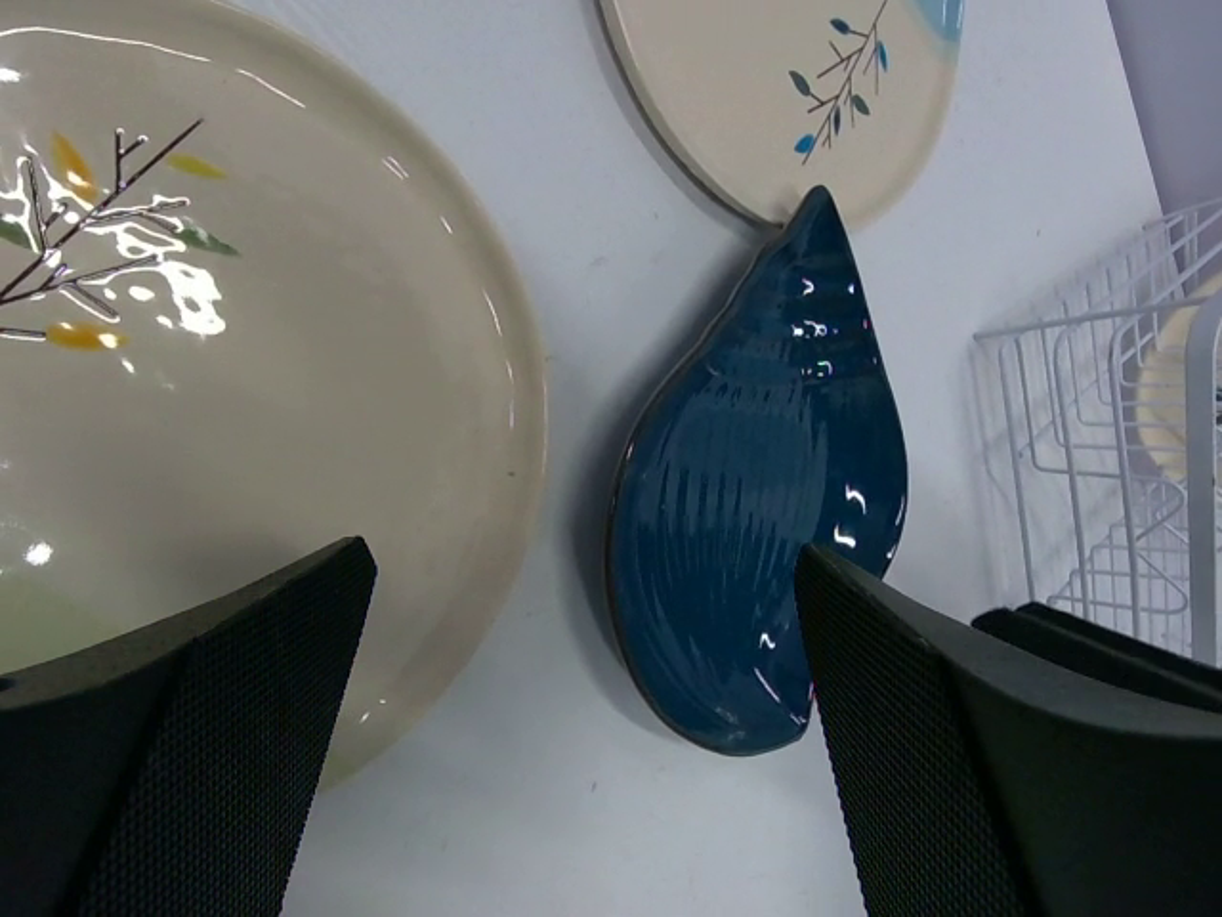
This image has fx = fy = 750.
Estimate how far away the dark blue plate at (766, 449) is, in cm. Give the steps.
True size ≈ 17.6 cm
Opposite edges: (655, 707), (863, 296)
Apparent size = √((863 − 655)² + (707 − 296)²) = 461 px
Depth = focal length × true size ÷ apparent size = 750 × 17.6 ÷ 461 = 28.6 cm
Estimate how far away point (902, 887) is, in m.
0.095
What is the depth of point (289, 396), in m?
0.197
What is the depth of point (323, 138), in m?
0.197
